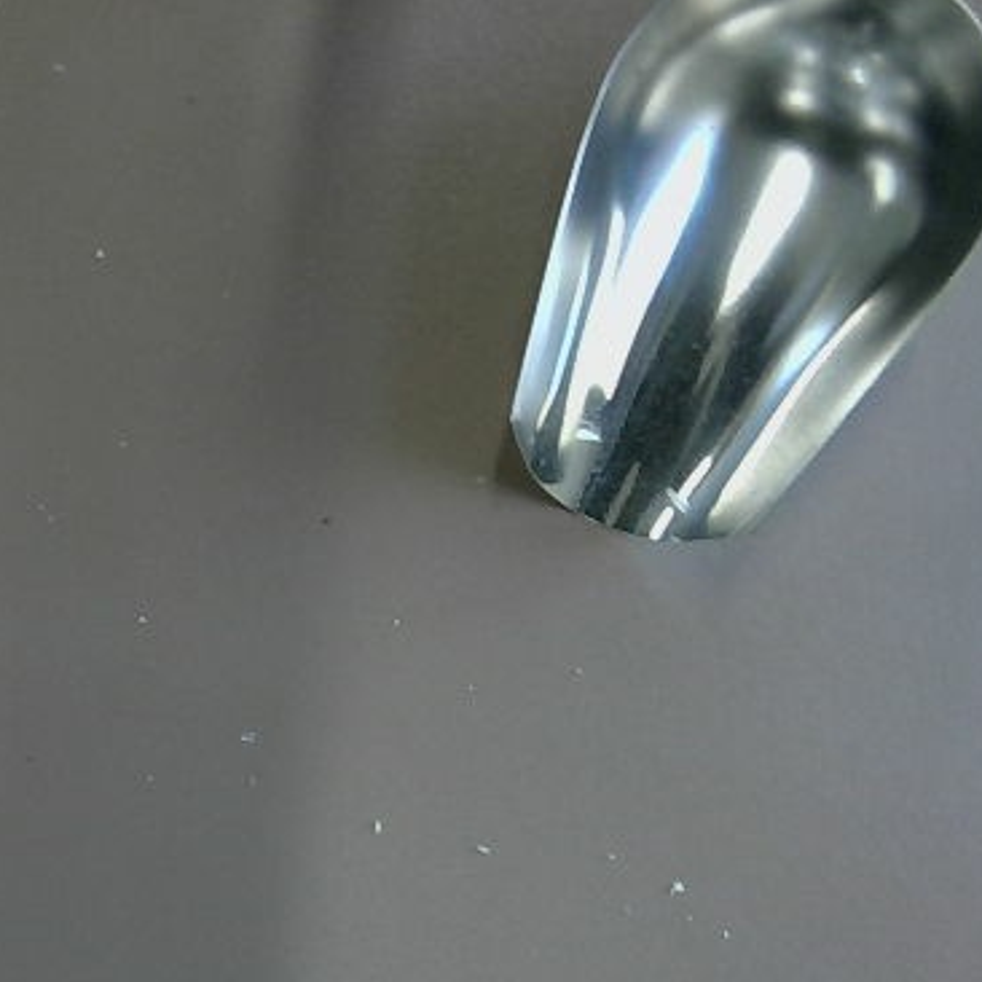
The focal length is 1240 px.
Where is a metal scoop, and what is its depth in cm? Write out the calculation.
Position in the image: (757, 248)
Edges: (588, 125), (964, 262)
Span in the image = sqrt((964 - 588)^2 + (262 - 125)^2) = 400 px
Real span: about 9.7 cm
Depth = focal length * real span / span in the image = 1240 * 9.7 / 400 = 30.1 cm
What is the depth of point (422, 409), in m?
0.341
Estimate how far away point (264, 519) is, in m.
0.342
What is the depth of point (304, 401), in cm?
34.3
